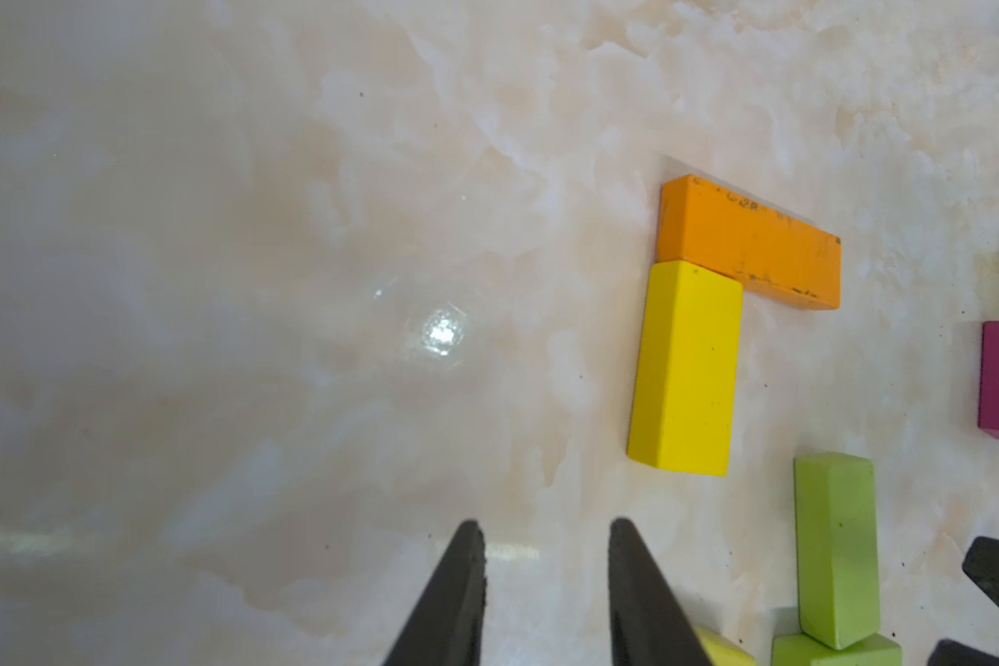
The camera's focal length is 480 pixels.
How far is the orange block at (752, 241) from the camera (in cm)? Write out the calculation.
Real size ≈ 3.0 cm
Opposite edges: (740, 282), (764, 205)
Size in the image = √((764 - 740)² + (282 - 205)²) = 81 px
Distance from the camera = focal length · real size / size in the image = 480 · 3.0 / 81 = 17.8 cm
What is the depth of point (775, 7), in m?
0.21
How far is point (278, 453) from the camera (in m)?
0.11
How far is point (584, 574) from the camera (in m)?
0.14
